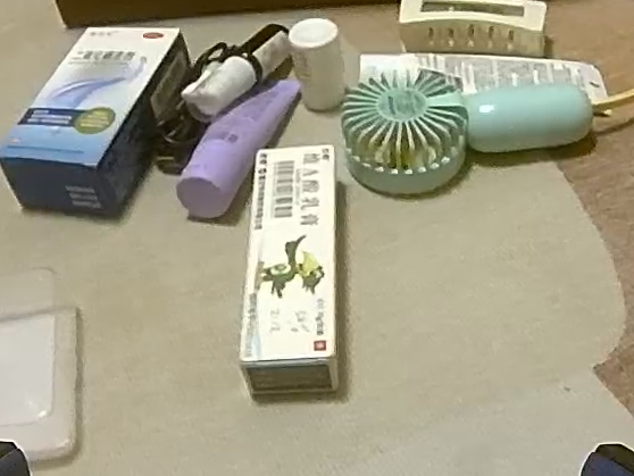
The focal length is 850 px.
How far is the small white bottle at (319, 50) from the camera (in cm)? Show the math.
Physical size ~ 5.3 cm
Opposite edges: (314, 17), (329, 110)
Size in the image = sqrt((329 - 314)**2 + (110 - 17)**2) = 94 px
Depth = focal length * physical size / size in the image = 850 * 5.3 / 94 = 47.9 cm
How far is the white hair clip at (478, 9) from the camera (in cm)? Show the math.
Physical size ~ 8.7 cm
Opposite edges: (399, 7), (547, 12)
Size in the image = sqrt((547 - 399)**2 + (12 - 7)**2) = 148 px
Depth = focal length * physical size / size in the image = 850 * 8.7 / 148 = 50.0 cm
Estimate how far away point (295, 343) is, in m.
0.343
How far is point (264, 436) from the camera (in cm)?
34.6
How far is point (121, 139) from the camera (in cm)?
43.5
